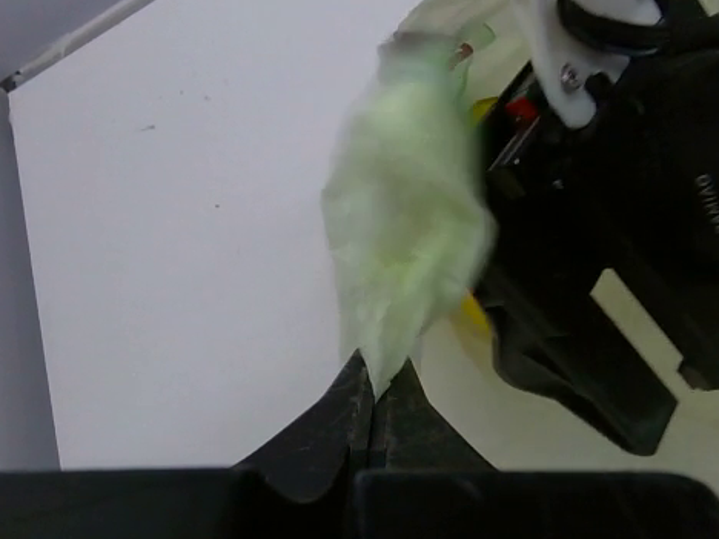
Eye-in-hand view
Depth check: is the point at (238, 370) in front of the point at (432, 266) from the camera's point of view?
no
From this vantage point, how far off is the point at (89, 5)? Give it in cm.
59.8 cm
Quick sanity check: the point at (607, 321) more than 7 cm out from the camera?
yes
